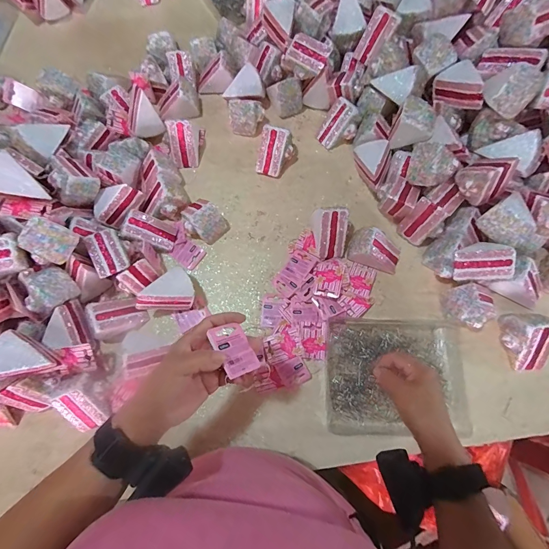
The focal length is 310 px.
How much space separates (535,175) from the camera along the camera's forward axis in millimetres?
549

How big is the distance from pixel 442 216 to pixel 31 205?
2.235 ft

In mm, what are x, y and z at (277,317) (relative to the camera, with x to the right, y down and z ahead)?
(6, 77, 553)

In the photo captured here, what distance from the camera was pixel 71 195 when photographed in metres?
0.55

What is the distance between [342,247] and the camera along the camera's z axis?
1.872 ft

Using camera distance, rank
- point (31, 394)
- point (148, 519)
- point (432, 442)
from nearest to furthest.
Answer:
point (148, 519)
point (432, 442)
point (31, 394)

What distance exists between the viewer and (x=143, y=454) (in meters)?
0.33

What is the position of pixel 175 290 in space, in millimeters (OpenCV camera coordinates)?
(-165, 27, 522)

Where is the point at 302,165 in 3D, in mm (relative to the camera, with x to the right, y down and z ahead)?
(59, -227, 651)

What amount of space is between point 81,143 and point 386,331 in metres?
0.69

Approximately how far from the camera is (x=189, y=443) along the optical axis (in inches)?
19.94

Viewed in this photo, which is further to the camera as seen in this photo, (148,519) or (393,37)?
(393,37)

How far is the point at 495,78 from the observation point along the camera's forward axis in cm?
52.6

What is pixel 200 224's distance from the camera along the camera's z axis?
0.56 metres

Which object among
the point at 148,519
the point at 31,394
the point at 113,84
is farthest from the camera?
the point at 113,84

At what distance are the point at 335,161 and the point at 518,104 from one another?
310 millimetres

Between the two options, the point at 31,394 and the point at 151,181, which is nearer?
the point at 31,394

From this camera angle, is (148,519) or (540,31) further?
(540,31)

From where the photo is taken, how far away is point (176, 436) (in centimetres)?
50.5

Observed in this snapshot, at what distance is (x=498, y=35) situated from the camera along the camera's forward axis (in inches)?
22.29

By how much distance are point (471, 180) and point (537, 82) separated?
0.613 ft

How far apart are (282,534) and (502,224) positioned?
0.52 m

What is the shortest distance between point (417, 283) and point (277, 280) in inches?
10.11
